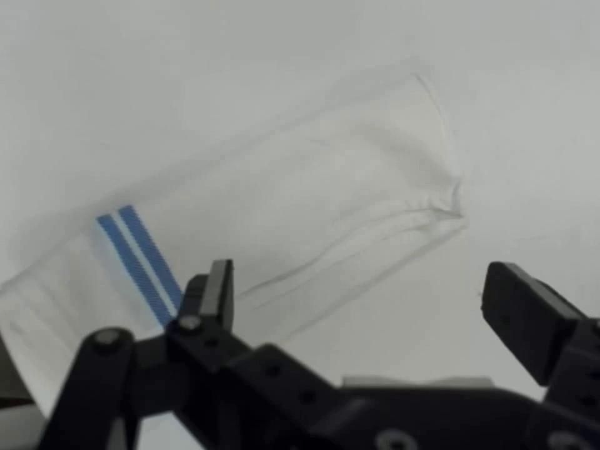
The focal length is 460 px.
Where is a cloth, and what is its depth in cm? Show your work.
Pixel: (321, 204)
Edges: (13, 358), (450, 145)
Size in pixels = √((450 - 13)² + (358 - 145)²) = 486 px
Real size ≈ 36.6 cm
Depth = focal length × real size / size in pixels = 460 × 36.6 / 486 = 34.6 cm
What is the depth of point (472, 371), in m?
0.455
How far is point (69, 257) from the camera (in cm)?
30.2
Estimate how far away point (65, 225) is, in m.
0.301
